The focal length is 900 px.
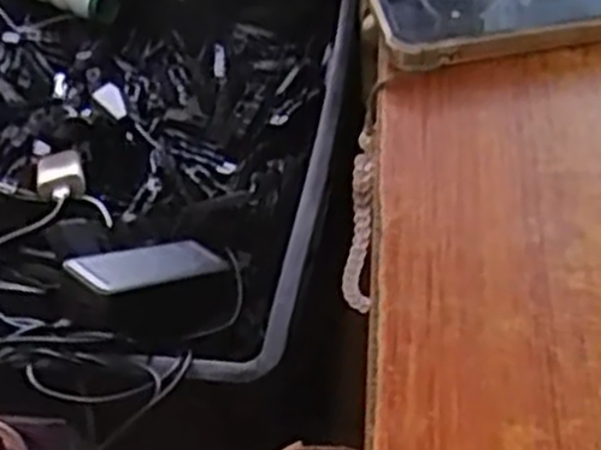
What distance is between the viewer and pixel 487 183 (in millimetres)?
325

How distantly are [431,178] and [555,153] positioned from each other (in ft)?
0.161

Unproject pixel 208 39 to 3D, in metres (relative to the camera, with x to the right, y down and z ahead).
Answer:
(-0.099, -0.203, 0.993)

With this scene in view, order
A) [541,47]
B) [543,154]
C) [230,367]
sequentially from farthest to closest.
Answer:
[230,367] → [541,47] → [543,154]

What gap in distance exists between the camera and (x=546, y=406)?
260 mm

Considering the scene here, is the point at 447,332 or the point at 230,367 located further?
the point at 230,367

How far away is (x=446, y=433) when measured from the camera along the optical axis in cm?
25.8

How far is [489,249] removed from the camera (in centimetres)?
30.3

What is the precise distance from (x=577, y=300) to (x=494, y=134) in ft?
0.287

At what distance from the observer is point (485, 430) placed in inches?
10.10

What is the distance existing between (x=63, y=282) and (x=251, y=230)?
0.164 metres

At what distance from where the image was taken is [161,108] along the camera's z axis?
0.939 metres

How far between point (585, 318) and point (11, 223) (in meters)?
0.658

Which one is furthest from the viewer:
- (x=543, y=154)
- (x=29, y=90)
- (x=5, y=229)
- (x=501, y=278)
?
(x=29, y=90)

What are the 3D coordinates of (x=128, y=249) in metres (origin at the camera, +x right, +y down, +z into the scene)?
(-0.133, 0.019, 0.717)

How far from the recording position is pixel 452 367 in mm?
275

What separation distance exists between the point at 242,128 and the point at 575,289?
0.630m

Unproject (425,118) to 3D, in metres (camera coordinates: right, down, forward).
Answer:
(0.050, -0.042, 0.356)

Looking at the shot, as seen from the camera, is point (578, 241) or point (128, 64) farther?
point (128, 64)

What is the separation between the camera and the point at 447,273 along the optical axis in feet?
0.975

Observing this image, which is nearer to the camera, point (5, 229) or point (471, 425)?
point (471, 425)

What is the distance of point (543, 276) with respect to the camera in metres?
0.293

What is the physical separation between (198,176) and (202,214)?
6.7 cm
